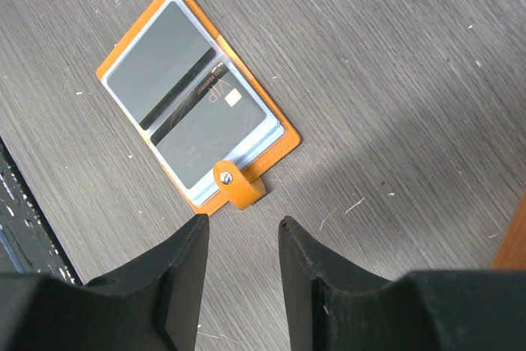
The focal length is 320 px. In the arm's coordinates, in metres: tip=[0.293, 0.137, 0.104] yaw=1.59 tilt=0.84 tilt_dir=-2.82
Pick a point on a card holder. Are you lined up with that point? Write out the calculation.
Card holder: at (208, 120)
Where the gripper would land if it went straight down: (283, 197)
Error right in the picture ≈ -0.054 m
Error up in the picture ≈ 0.057 m
Picture right, in the arm's axes = (cos(yaw), sin(yaw)) = (cos(1.59), sin(1.59)) = (-0.019, 1.000)
Picture up, in the arm's axes = (-sin(yaw), cos(yaw)) = (-1.000, -0.019)
Move = error right * picture right + error up * picture up = -0.054 * (-0.019, 1.000) + 0.057 * (-1.000, -0.019) = (-0.056, -0.055) m
Goal = tip + move = (0.293, 0.137) + (-0.056, -0.055) = (0.237, 0.082) m
Length of the move = sqrt((-0.056)^2 + (-0.055)^2) = 0.078 m
Lined up (within 0.02 m)? 0.078 >= 0.02, so no
